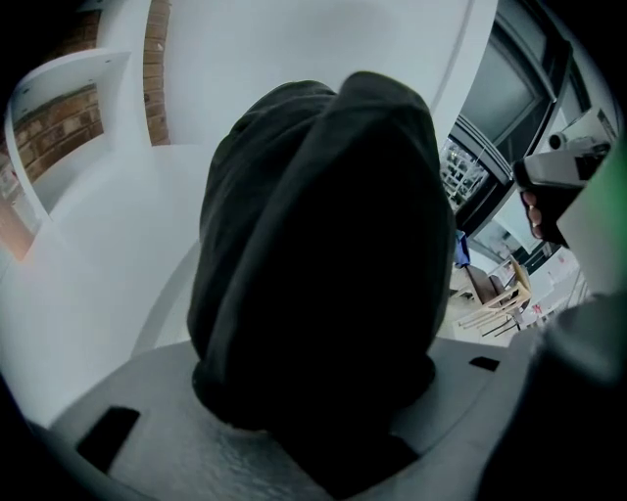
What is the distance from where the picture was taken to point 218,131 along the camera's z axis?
16.12 inches

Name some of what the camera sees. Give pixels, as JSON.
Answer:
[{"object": "umbrella", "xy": [322, 245]}]
